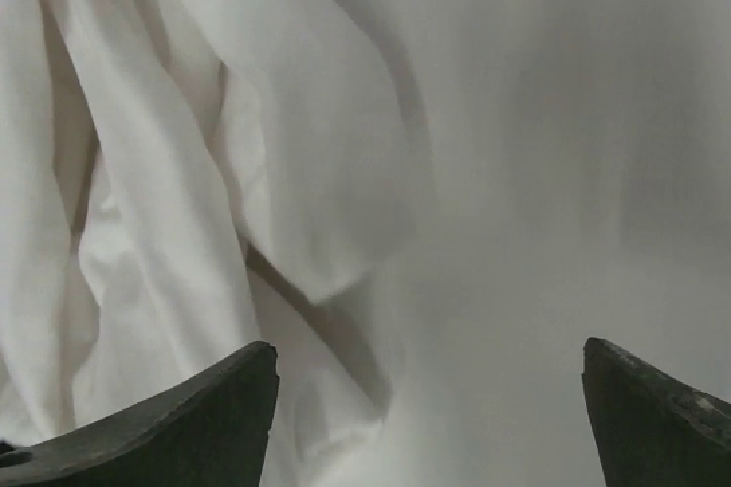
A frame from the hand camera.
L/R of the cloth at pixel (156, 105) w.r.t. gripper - left
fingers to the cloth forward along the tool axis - 6.4 centimeters
